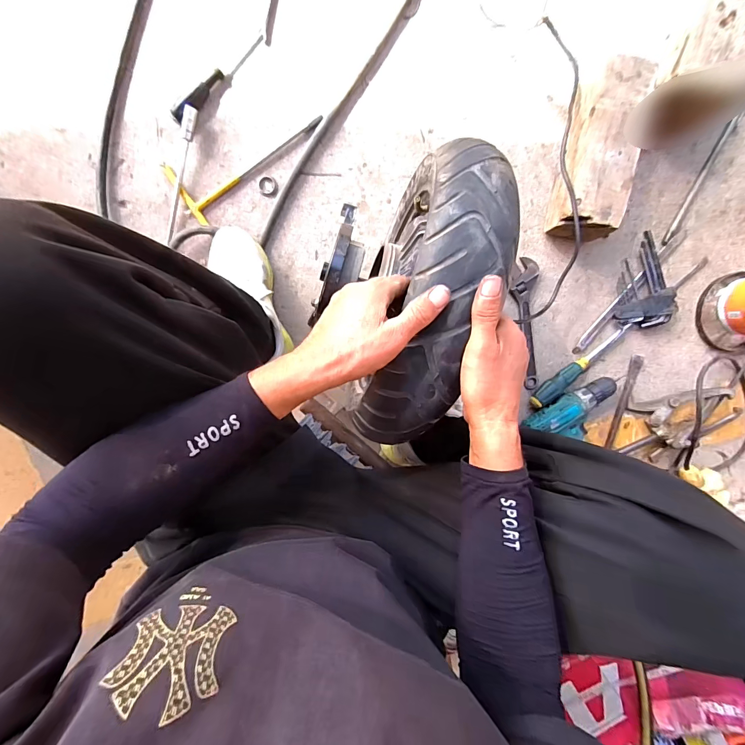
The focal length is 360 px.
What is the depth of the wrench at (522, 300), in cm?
69.0
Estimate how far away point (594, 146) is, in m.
0.559
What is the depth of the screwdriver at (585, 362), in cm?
69.3
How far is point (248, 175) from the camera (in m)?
0.628
